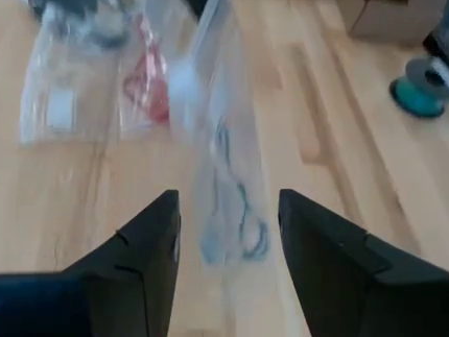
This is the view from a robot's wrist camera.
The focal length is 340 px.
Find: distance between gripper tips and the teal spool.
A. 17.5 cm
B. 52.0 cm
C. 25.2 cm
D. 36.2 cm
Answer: D
